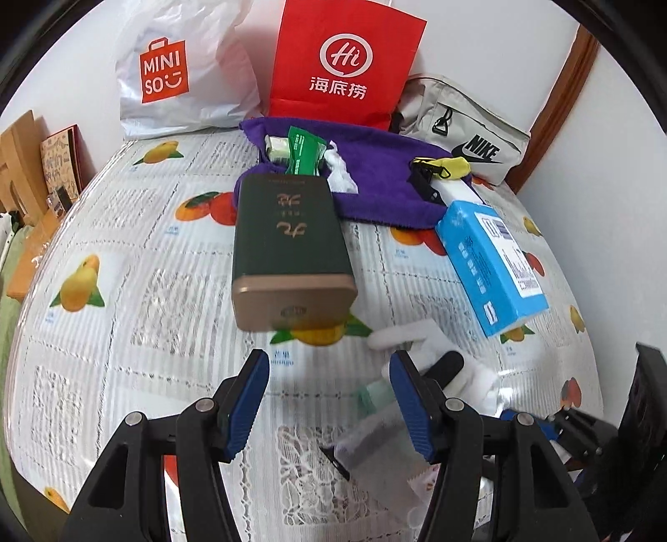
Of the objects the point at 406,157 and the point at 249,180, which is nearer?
the point at 249,180

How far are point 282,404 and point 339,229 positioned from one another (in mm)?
132

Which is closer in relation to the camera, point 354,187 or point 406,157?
point 354,187

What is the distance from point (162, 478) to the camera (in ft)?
0.177

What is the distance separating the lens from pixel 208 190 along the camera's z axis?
26.1 cm

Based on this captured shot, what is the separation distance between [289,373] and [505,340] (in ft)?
0.802

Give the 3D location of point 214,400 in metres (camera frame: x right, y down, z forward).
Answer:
(-0.039, 0.038, 0.076)

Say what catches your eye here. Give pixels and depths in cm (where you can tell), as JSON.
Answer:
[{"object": "tablecloth", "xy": [125, 292], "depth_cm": 17.5}, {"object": "blue box", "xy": [490, 263], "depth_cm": 22.5}, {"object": "beige Nike bag", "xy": [467, 129], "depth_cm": 38.2}, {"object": "dark green box", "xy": [288, 246], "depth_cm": 16.3}, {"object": "green packet", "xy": [302, 152], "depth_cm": 28.0}, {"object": "red paper bag", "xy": [346, 63]}]

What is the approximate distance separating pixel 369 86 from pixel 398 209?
10.54 inches

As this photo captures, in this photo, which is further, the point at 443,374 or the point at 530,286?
the point at 530,286

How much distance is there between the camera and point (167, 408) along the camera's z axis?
0.462 ft

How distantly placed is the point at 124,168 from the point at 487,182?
2.375 feet

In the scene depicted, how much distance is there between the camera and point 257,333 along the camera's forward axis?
0.191 metres

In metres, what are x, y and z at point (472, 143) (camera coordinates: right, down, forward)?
(0.291, -0.298, 0.401)

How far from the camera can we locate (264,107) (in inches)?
14.89

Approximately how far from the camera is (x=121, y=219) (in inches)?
8.39

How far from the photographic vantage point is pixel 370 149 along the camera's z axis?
1.286ft

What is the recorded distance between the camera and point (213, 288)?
0.661ft
